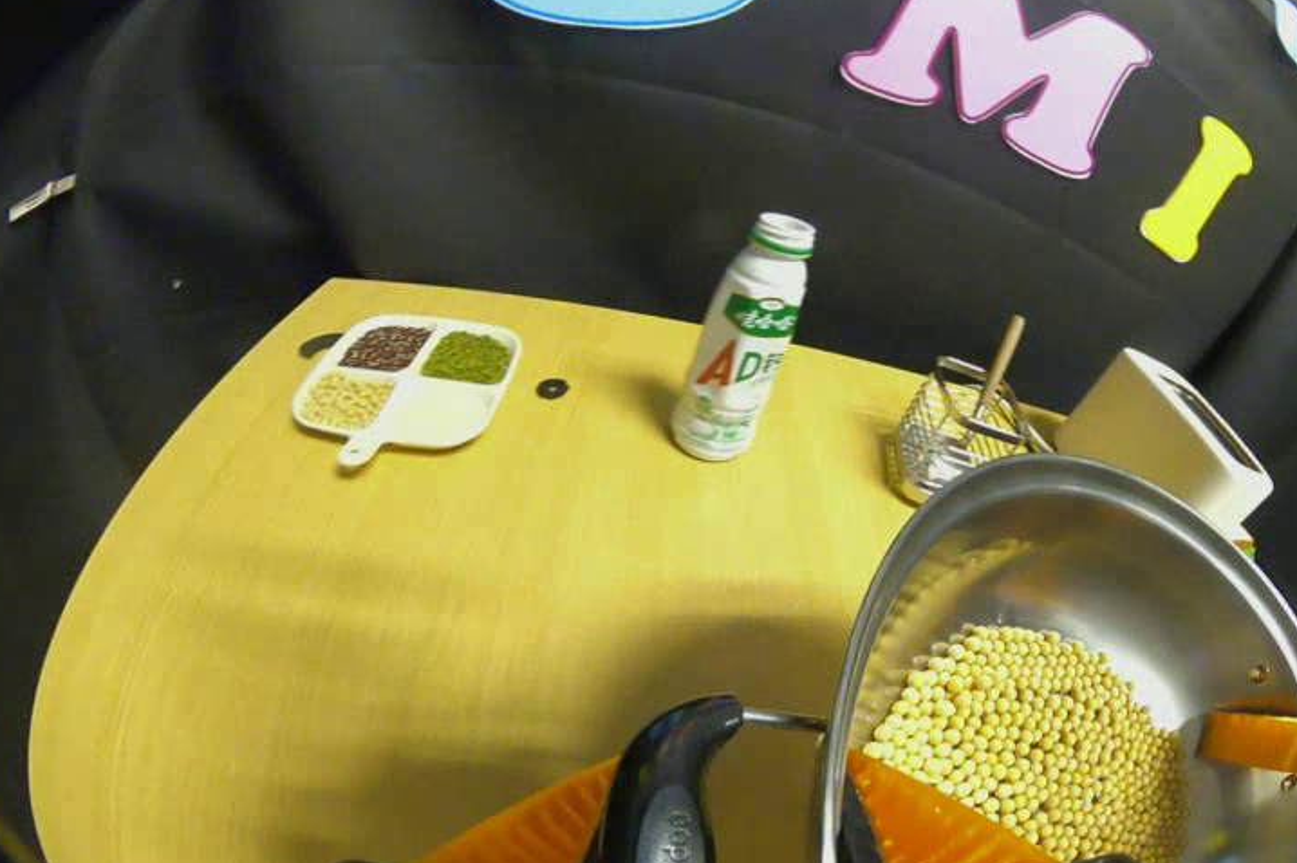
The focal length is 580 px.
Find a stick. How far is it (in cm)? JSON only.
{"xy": [1005, 356], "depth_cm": 45.1}
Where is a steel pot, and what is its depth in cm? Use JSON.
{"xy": [1106, 558], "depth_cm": 22.3}
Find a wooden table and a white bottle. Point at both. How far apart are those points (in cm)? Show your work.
Wooden table: pixel (383, 629), depth ~ 26.3 cm
White bottle: pixel (739, 340), depth ~ 35.7 cm
Gap across the image ~ 27.3 cm
Depth gap = 35.7 - 26.3 = 9.4 cm
Total distance = sqrt(gap across the image**2 + depth gap**2) = sqrt(27.3**2 + 9.4**2) = 28.9 cm
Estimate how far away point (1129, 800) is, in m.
0.178
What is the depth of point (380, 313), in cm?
46.0
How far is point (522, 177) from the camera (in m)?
0.484
